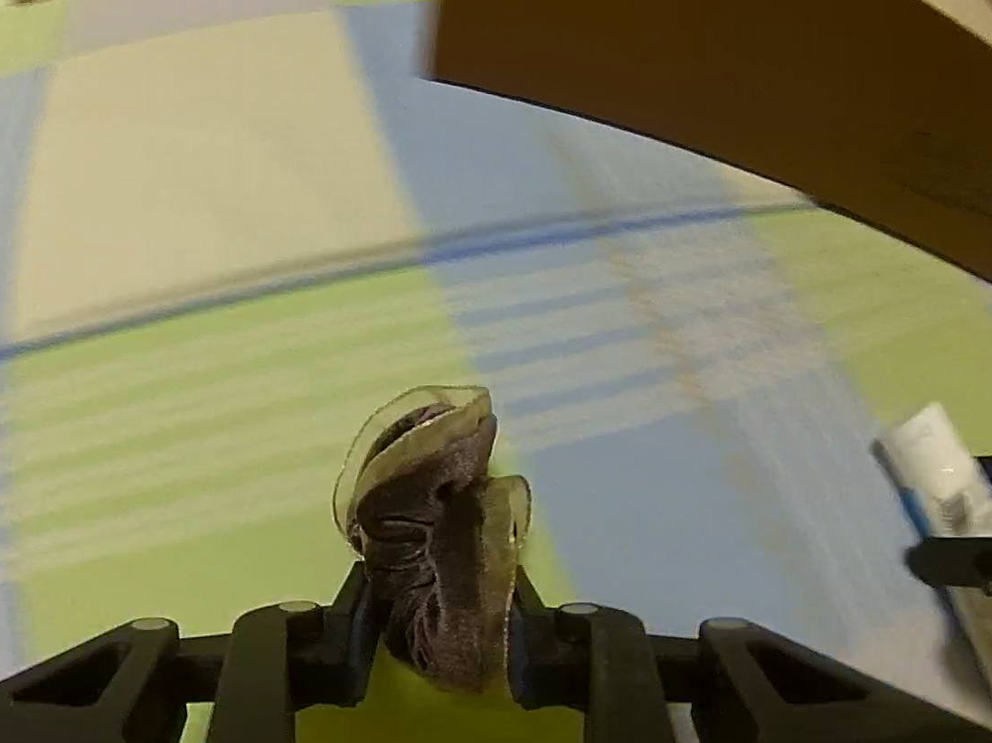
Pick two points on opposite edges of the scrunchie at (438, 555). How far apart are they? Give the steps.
Physical size ≈ 3.8 cm
Opposite edges: (364, 574), (531, 507)
Size in the image = √((531 − 364)² + (574 − 507)²) = 180 px
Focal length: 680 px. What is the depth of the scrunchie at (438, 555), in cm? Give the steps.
Depth = focal length × physical size ÷ size in the image = 680 × 3.8 ÷ 180 = 14.4 cm
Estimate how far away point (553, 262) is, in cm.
23.1
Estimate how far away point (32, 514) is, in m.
0.16
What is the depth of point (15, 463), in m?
0.17
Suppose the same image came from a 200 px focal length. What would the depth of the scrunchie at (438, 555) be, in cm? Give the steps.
Depth = focal length × physical size ÷ size in the image = 200 × 3.8 ÷ 180 = 4.2 cm
